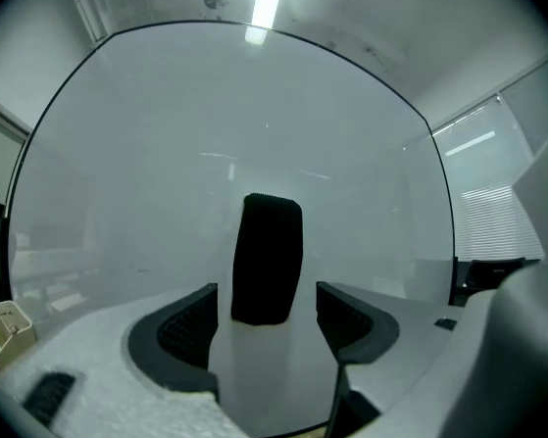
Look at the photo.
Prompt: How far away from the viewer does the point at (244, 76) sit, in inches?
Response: 6.1 inches

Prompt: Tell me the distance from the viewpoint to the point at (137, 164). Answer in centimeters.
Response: 10.9 centimeters

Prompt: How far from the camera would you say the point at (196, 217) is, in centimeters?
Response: 12.2 centimeters

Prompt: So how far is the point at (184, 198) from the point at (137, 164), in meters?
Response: 0.066 meters

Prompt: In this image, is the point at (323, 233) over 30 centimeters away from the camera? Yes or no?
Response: no

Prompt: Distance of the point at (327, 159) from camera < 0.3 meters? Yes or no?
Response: yes

